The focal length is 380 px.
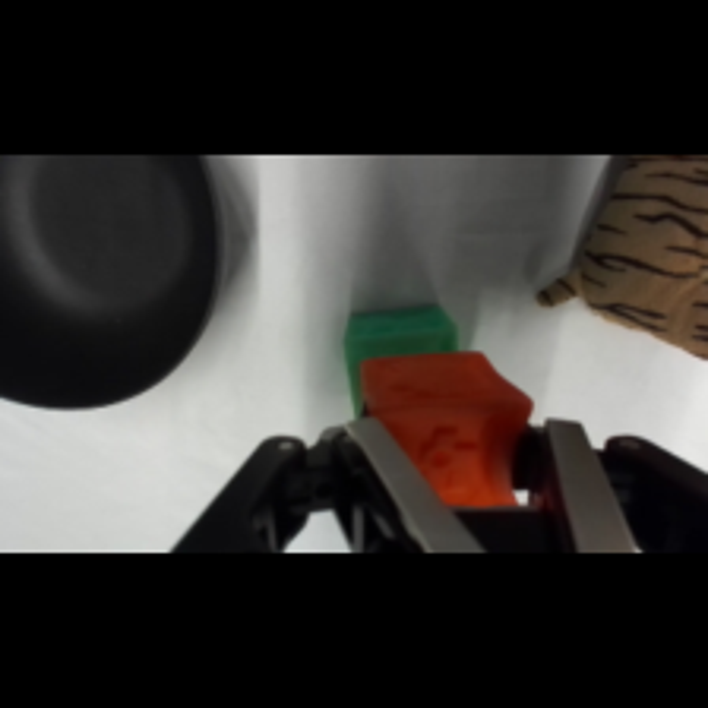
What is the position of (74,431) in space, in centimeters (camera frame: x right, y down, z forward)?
(-20.1, 5.2, 27.3)

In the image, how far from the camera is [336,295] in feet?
0.767

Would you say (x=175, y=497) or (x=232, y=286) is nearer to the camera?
(x=232, y=286)

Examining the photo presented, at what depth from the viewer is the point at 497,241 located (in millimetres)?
220

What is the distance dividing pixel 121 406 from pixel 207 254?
0.128 m

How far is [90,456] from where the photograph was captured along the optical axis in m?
0.279

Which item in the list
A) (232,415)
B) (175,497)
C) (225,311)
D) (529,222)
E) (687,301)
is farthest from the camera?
(175,497)

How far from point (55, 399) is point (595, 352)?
308mm

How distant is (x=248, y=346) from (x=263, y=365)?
0.052ft

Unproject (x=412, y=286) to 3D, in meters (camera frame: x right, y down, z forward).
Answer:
(0.034, -0.044, 0.230)

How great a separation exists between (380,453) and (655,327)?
0.526 ft

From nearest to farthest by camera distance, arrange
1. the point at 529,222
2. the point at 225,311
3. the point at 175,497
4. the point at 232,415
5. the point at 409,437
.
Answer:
1. the point at 409,437
2. the point at 529,222
3. the point at 225,311
4. the point at 232,415
5. the point at 175,497

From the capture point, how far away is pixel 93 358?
0.731 feet

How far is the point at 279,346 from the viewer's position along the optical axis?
0.245 m

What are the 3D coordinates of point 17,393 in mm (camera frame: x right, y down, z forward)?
(-173, 18, 195)

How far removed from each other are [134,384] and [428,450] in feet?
0.508

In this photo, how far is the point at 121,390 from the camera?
0.196 metres

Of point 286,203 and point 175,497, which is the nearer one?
point 286,203

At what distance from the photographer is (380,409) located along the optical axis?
12.7 cm

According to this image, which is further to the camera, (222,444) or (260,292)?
(222,444)

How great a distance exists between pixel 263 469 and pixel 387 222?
16.6 centimetres

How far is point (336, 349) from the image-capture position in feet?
0.803

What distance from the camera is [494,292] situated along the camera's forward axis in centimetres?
22.9
